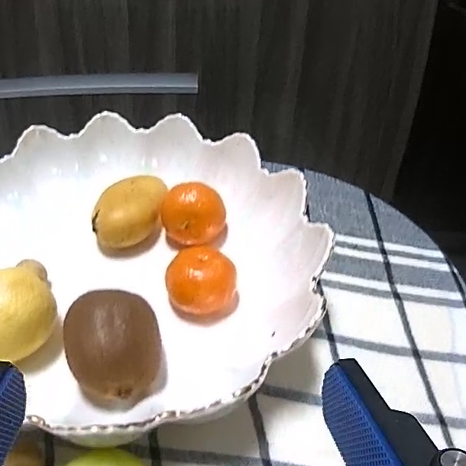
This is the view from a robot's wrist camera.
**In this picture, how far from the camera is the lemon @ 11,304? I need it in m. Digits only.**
0.252

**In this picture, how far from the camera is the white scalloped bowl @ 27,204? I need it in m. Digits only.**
0.373

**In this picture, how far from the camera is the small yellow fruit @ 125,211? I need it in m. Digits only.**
0.340

